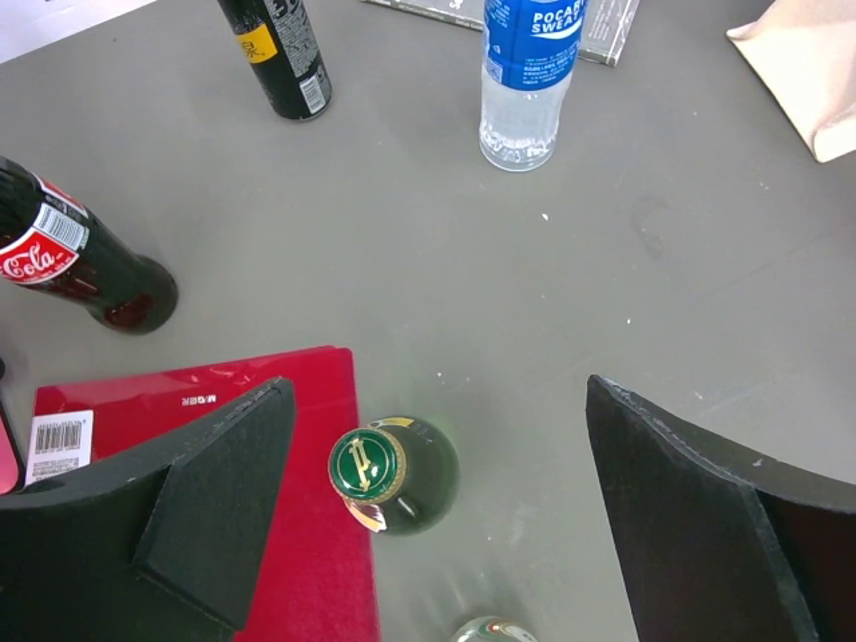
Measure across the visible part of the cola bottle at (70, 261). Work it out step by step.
Actual span ≈ 5.3 cm
Endpoints: (52, 293), (96, 218)
Apparent span = √((96 - 52)² + (293 - 218)²) = 87 px
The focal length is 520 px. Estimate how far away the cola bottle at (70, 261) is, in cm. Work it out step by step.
Distance from the camera = focal length · actual span / apparent span = 520 · 5.3 / 87 = 31.7 cm
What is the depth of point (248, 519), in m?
0.12
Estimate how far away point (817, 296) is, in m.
0.39
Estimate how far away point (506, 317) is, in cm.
39.8
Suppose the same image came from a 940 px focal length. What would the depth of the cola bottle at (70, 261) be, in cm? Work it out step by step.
Distance from the camera = focal length · actual span / apparent span = 940 · 5.3 / 87 = 57.3 cm
